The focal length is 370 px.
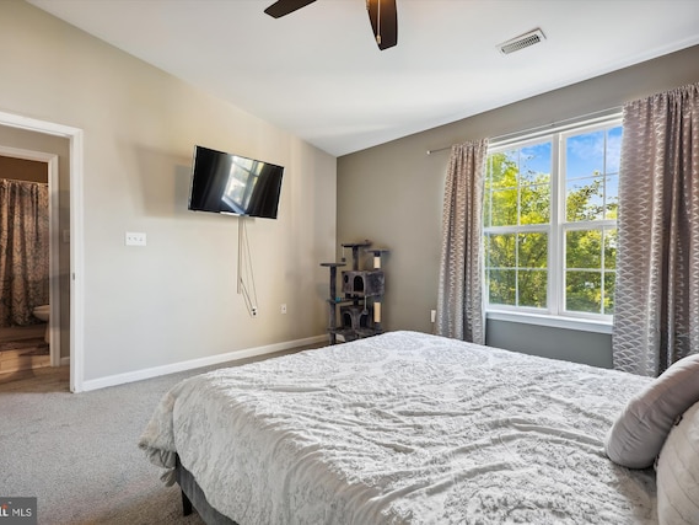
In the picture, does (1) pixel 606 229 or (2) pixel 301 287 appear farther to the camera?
(2) pixel 301 287

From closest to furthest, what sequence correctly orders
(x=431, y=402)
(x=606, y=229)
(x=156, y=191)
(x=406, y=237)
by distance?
1. (x=431, y=402)
2. (x=606, y=229)
3. (x=156, y=191)
4. (x=406, y=237)

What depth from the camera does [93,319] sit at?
9.86 ft

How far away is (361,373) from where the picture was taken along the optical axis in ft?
5.50

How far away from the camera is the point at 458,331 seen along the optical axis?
3292 mm

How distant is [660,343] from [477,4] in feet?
7.77

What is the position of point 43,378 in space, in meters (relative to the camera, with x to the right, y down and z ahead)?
(-2.74, 1.03, 3.24)

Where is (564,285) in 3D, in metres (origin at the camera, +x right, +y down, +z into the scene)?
(1.71, 0.18, 2.95)

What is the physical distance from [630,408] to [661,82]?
2.53 metres

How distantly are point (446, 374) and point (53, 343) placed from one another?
392 cm

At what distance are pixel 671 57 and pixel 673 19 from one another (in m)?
0.37

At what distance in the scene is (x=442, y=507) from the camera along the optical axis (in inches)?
30.9

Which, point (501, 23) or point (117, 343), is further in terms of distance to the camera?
point (117, 343)

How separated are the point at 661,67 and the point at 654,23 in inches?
15.8

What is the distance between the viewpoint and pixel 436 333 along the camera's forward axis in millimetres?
3519

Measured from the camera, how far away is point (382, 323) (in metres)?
4.21

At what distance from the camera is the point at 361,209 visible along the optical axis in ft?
14.6

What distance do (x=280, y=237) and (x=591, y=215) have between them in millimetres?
2999

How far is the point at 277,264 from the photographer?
13.8 ft

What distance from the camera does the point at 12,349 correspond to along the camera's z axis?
13.9 feet

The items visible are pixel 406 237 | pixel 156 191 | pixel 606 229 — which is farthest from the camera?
pixel 406 237

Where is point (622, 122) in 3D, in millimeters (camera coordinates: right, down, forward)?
(1893, -974, 2568)

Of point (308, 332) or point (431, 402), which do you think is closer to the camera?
point (431, 402)
